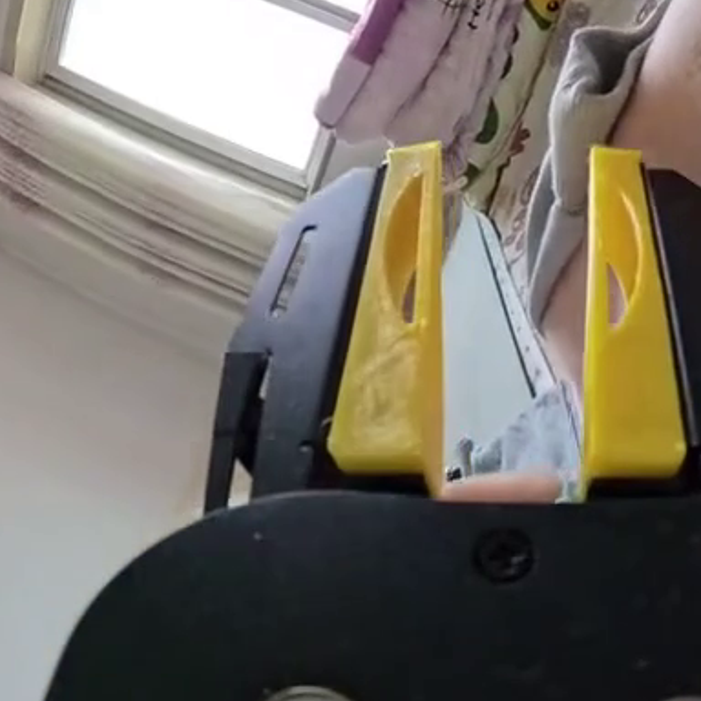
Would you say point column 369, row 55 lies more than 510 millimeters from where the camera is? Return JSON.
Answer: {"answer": true}
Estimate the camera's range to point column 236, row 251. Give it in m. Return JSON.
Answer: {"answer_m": 2.430}
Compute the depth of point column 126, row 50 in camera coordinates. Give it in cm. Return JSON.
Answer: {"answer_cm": 228.9}
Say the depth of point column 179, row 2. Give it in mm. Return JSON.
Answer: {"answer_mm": 2083}
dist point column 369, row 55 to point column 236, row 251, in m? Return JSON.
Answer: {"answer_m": 1.350}
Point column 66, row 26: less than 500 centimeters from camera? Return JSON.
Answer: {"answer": true}
